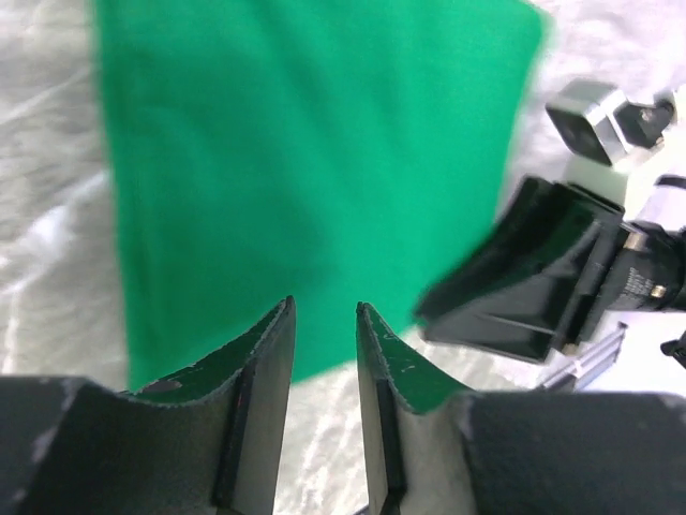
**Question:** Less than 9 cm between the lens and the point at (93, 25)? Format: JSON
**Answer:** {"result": false}

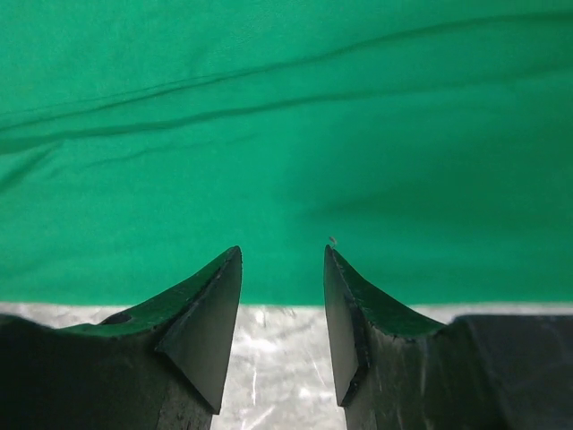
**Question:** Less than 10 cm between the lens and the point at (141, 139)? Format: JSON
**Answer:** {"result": false}

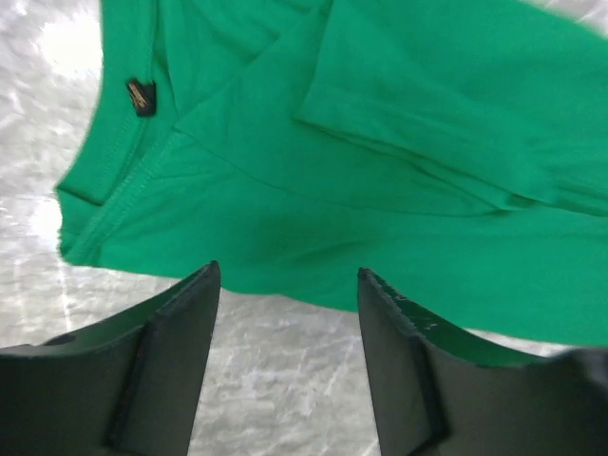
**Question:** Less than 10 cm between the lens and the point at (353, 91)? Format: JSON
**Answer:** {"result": false}

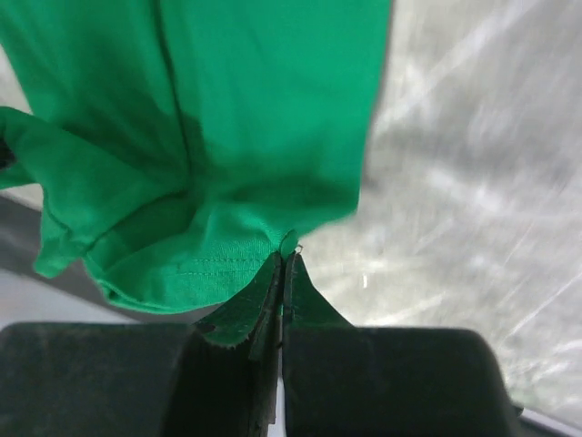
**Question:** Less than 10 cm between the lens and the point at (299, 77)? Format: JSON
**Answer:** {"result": false}

